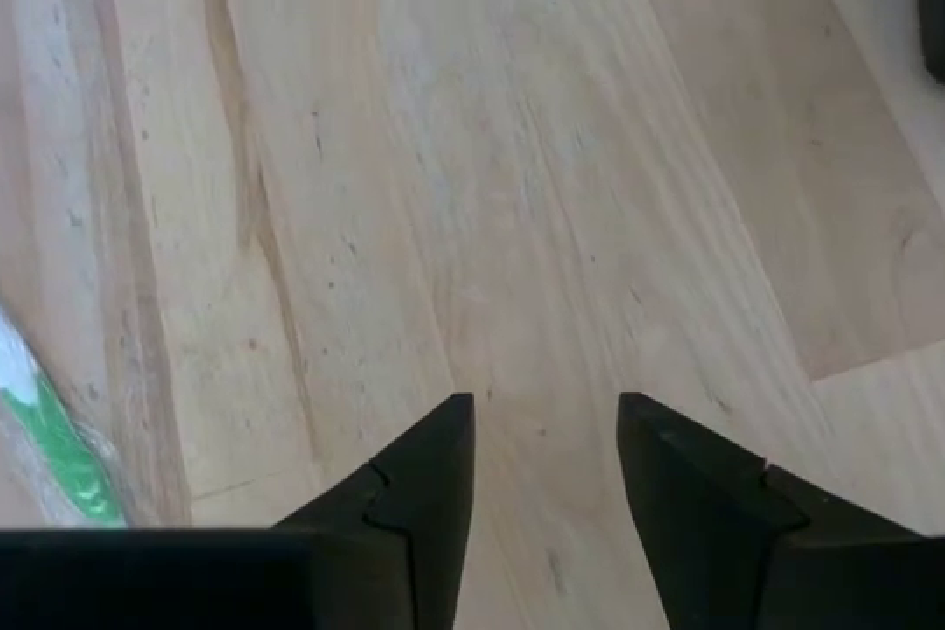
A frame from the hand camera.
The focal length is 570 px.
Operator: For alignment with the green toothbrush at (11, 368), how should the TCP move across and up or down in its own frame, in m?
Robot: 0.175 left, 0.028 down
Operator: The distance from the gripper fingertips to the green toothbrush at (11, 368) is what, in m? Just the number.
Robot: 0.192
